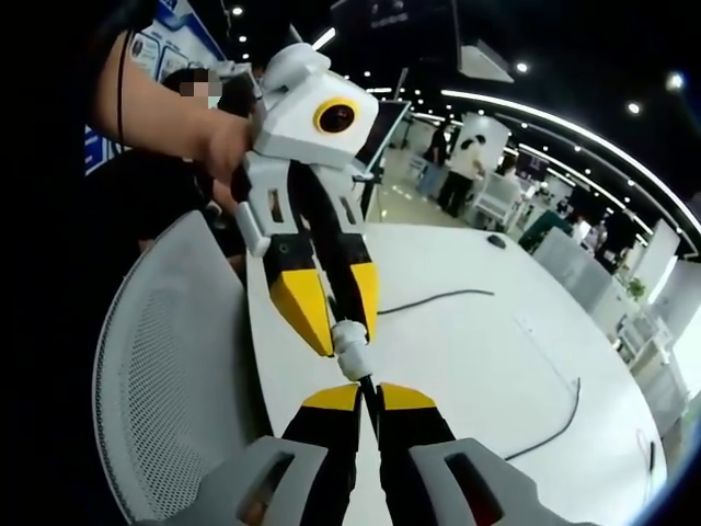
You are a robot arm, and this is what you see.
From where the picture was taken, pixel (x=393, y=149) is about 4.9 m away.
In this image, the depth of pixel (x=460, y=214) is roughly 3.5 m.
The segment joining pixel (x=393, y=149) and pixel (x=353, y=209) has a length of 5.6 m.
Between pixel (x=353, y=209) and pixel (x=440, y=329), the one more in the foreground is pixel (x=353, y=209).
The camera's distance to pixel (x=414, y=92) comes out to 4.4 m.
Measured from the camera, pixel (x=463, y=87) is 3.3 m away.
